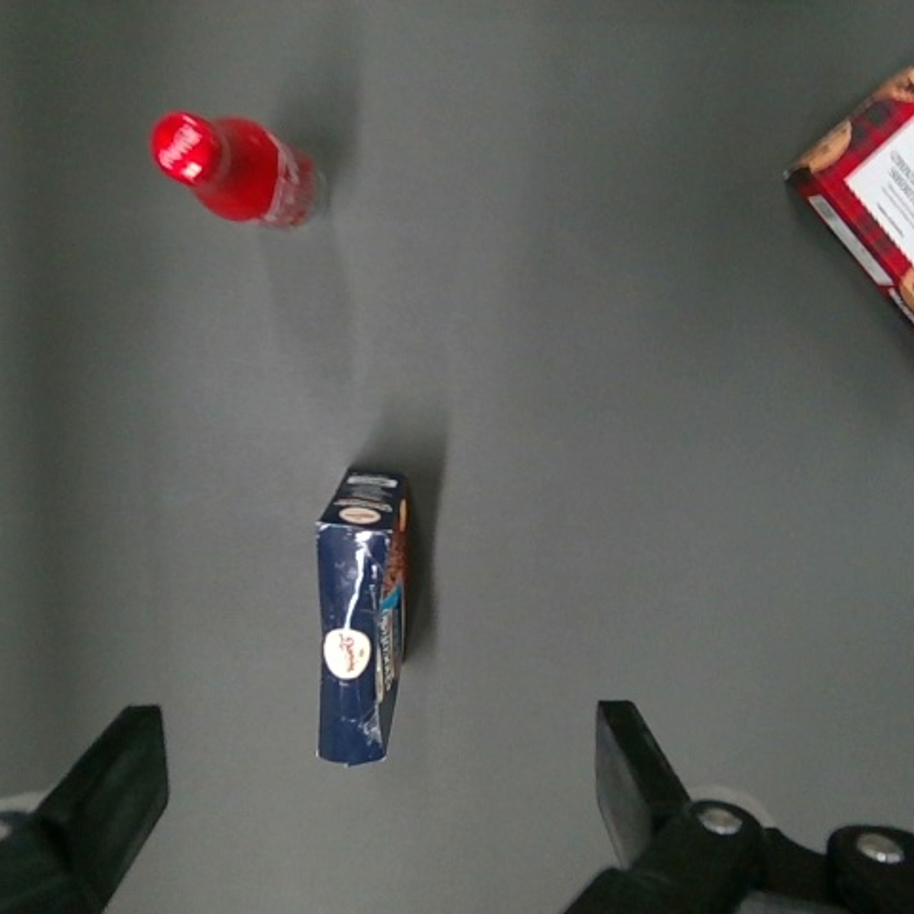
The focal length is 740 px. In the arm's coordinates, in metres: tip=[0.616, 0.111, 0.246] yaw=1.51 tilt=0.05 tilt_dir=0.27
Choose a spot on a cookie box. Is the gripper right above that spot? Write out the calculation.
Cookie box: pixel (364, 642)
Going straight down, the gripper lands at: (398, 436)
Error right in the picture ~ -0.017 m
Error up in the picture ~ -0.081 m
Picture right, in the arm's axes = (cos(yaw), sin(yaw)) = (cos(1.51), sin(1.51)) = (0.061, 0.998)
Picture up, in the arm's axes = (-sin(yaw), cos(yaw)) = (-0.998, 0.061)
Move = error right * picture right + error up * picture up = -0.017 * (0.061, 0.998) + (-0.081) * (-0.998, 0.061) = (0.080, -0.022) m
New position = tip + move = (0.616, 0.111) + (0.080, -0.022) = (0.696, 0.089) m
Distance to move = sqrt(0.080**2 + (-0.022)**2) = 0.083 m
Lined up (within 0.02 m)? 0.083 >= 0.02, so no
